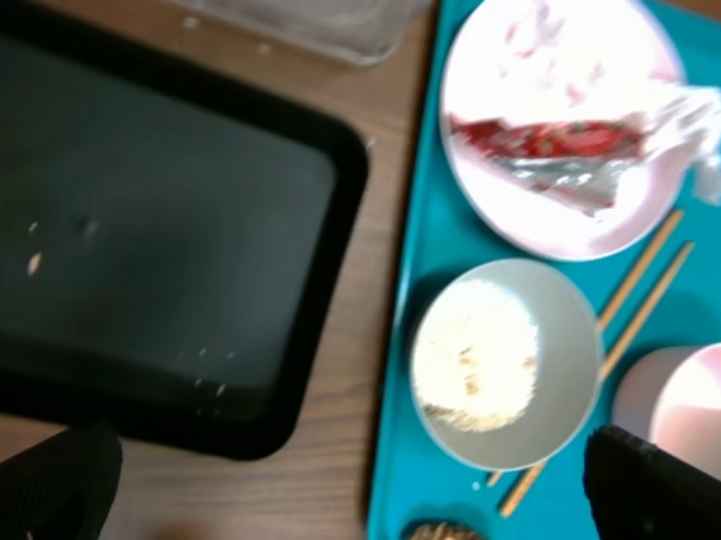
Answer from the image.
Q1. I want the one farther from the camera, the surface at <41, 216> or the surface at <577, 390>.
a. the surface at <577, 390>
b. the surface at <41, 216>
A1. a

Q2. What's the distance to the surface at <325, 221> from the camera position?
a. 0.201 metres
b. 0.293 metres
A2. b

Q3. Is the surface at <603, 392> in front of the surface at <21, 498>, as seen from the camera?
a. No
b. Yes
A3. a

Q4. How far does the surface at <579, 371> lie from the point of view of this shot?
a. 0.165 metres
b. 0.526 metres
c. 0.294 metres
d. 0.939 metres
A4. c

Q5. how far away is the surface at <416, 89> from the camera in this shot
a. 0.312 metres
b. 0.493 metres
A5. a

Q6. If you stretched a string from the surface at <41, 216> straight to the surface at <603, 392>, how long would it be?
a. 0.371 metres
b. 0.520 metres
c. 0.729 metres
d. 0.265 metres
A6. a

